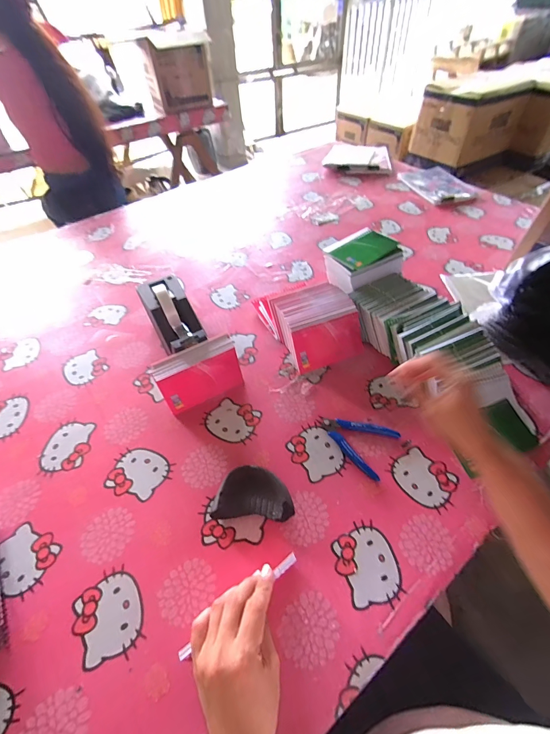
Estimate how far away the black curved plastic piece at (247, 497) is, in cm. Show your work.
Edge pixels: (211, 507), (295, 510)
Real size ≈ 11.3 cm
Size in pixels = √((295 − 211)² + (510 − 507)²) = 84 px
Focal length ≈ 320 px
Depth = focal length × real size ÷ size in pixels = 320 × 11.3 ÷ 84 = 43.0 cm
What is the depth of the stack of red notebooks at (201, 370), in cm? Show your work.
Edge pixels: (160, 392), (237, 357)
Real size ≈ 13.9 cm
Size in pixels = √((237 − 160)² + (392 − 357)²) = 85 px
Depth = focal length × real size ÷ size in pixels = 320 × 13.9 ÷ 85 = 52.3 cm
